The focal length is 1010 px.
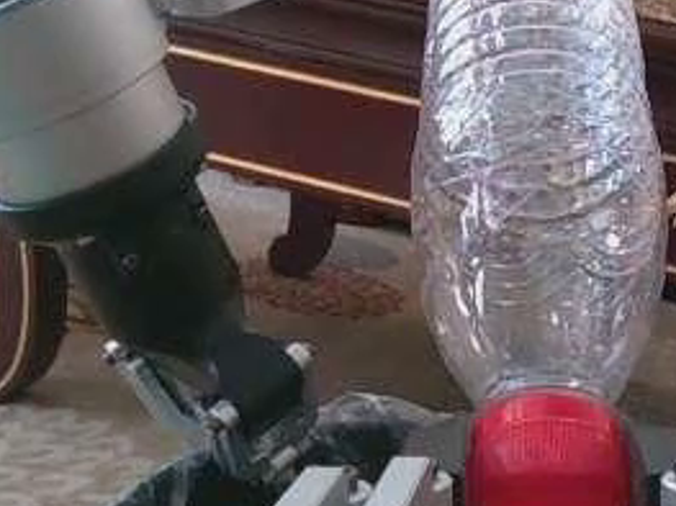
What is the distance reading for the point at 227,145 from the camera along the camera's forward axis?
3.131 feet

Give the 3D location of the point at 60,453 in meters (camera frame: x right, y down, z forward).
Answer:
(-0.263, 0.193, 1.029)

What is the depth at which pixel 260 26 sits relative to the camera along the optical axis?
0.91 metres

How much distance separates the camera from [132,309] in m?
0.34

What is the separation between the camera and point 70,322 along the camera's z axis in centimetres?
136.1

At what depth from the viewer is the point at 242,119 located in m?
0.94

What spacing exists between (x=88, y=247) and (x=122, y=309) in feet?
0.08

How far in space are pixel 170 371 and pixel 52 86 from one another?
0.350 ft

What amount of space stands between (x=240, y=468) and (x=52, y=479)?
688 mm

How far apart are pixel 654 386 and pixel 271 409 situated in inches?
48.18

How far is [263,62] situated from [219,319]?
606mm

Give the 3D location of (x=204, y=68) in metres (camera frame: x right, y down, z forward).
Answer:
(-0.120, -0.170, 0.947)

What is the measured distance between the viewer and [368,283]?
1.75 metres

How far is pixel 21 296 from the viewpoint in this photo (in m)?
1.08

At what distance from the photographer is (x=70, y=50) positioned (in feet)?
1.00

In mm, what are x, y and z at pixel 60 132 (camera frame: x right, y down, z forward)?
(-81, -36, 311)

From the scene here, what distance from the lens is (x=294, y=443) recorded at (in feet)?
1.17
